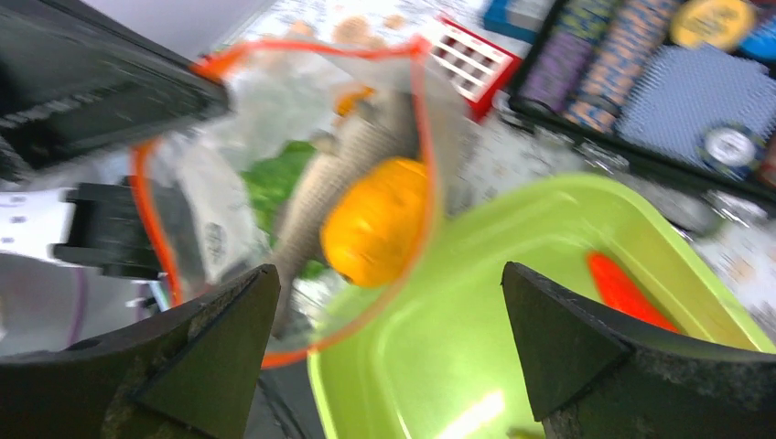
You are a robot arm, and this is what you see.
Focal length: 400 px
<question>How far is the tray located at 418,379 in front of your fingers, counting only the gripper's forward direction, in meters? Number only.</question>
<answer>0.039</answer>
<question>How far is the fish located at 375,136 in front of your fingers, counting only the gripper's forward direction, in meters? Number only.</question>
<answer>0.134</answer>
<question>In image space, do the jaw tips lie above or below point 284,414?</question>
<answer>above</answer>
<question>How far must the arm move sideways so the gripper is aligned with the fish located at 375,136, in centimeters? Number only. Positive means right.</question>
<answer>-1.0</answer>
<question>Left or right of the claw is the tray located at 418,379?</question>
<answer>right</answer>
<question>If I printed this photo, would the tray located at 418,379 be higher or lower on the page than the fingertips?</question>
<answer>lower</answer>
